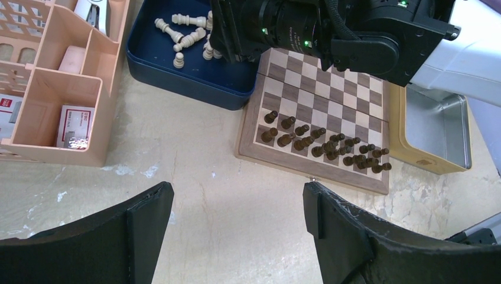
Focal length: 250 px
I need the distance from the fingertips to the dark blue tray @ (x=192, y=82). roughly 0.249 m
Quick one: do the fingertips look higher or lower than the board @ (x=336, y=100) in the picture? lower
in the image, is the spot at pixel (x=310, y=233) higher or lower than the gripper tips lower
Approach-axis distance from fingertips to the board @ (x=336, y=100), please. roughly 0.293 m
